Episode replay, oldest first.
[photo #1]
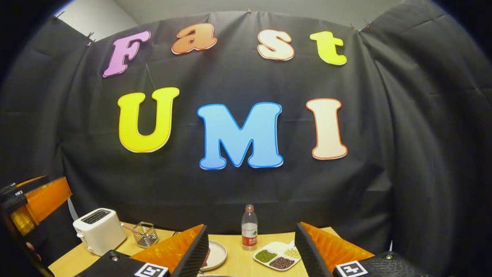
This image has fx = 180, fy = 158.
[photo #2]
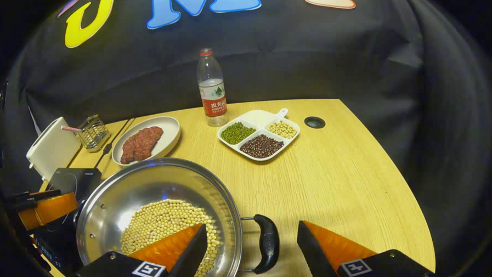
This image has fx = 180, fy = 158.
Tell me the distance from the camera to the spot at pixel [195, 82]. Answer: Looks like 21.1 in.
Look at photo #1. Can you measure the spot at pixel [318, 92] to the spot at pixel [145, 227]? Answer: Roughly 41.6 in in a straight line.
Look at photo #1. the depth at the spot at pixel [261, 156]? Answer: Roughly 28.7 in from the viewpoint.
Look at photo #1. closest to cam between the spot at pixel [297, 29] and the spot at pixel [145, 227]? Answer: That would be the spot at pixel [145, 227].
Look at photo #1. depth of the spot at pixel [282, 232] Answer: About 27.2 in.
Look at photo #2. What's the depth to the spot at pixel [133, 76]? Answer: Close to 19.2 in.
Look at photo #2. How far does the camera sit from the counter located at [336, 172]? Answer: It's about 11.4 in away.
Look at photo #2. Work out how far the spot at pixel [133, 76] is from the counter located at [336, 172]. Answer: They're about 26.7 in apart.
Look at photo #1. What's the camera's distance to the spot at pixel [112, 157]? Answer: It's 26.4 in away.
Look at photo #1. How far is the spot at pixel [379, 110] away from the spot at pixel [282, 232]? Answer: Around 32.8 in, point to point.
